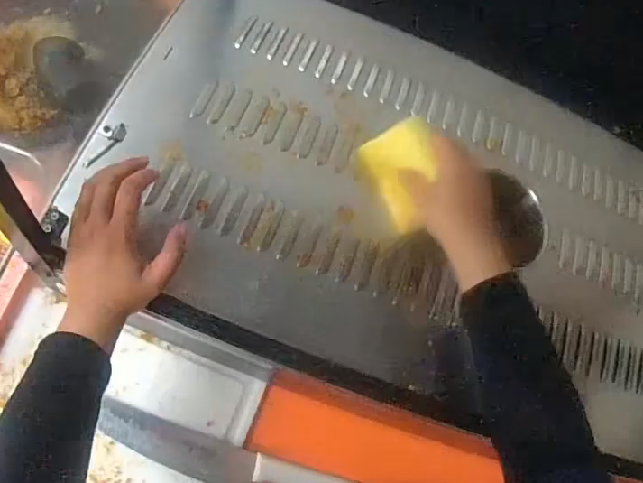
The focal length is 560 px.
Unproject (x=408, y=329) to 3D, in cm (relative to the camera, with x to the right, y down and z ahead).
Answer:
(8.4, 8.5, 52.6)

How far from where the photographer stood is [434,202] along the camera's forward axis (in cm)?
51.8

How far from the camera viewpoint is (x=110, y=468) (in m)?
0.517

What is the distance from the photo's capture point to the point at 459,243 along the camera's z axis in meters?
0.504

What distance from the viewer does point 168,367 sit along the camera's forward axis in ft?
1.898

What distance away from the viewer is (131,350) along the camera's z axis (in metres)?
0.575

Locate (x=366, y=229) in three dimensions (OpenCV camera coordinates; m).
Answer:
(0.045, -0.012, 0.556)

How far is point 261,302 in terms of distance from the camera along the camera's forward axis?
0.506 meters

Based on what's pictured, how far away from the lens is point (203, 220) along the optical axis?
523 mm

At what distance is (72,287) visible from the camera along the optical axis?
0.425 meters

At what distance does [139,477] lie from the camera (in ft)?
1.708

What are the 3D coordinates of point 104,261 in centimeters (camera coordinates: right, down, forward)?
(-17.3, 1.6, 42.0)
